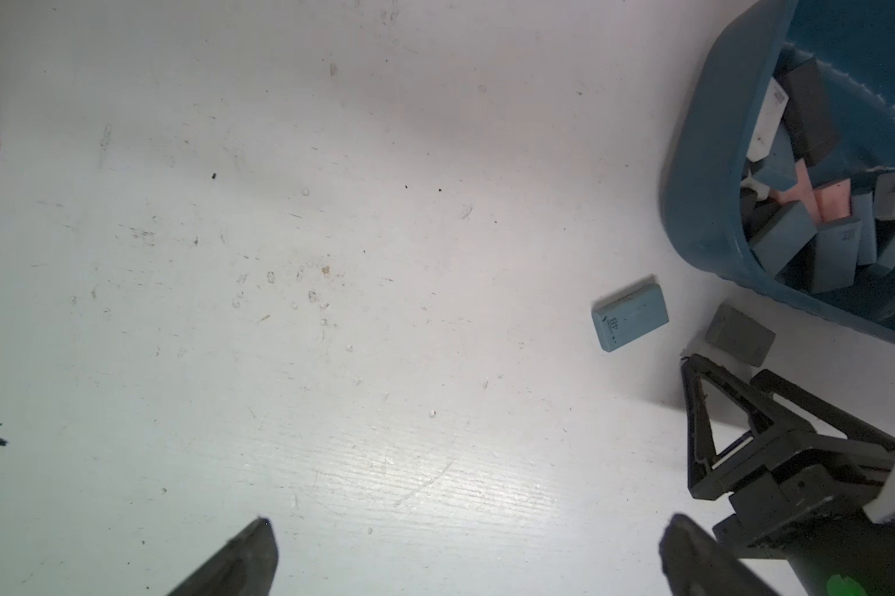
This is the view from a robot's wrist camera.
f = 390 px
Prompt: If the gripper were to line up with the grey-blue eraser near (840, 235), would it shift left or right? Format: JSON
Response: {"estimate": "right"}

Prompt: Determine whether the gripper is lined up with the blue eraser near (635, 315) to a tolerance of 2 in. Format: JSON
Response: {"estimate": false}

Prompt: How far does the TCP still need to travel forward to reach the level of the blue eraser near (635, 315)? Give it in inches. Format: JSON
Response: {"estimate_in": 6.0}

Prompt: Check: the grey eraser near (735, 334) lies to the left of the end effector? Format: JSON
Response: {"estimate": false}

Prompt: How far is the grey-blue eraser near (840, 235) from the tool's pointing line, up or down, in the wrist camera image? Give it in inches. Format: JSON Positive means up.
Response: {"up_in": 0.8}

